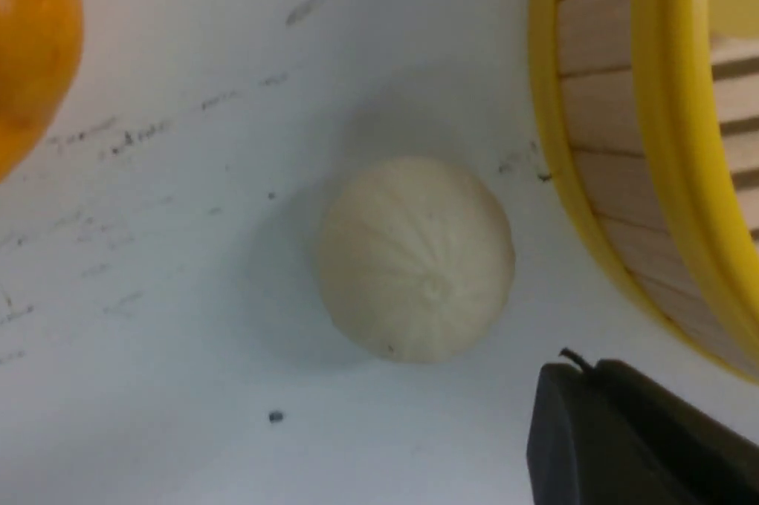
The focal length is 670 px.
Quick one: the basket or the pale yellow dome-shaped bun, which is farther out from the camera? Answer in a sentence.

It would be the pale yellow dome-shaped bun.

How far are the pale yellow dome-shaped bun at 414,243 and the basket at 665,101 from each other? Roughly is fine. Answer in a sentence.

The distance is about 6 cm.

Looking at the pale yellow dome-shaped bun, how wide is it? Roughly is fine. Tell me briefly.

Around 5 cm across.

